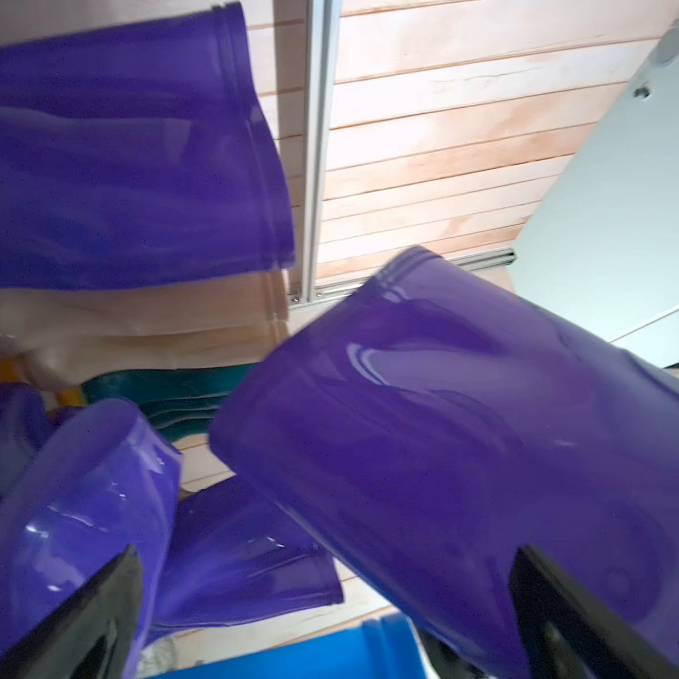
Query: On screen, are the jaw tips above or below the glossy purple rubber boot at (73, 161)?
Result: below
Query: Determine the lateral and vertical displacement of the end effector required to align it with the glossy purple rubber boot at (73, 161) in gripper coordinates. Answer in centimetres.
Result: 12.2 cm to the left, then 8.0 cm up
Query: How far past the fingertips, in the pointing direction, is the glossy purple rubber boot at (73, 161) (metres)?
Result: about 0.139 m
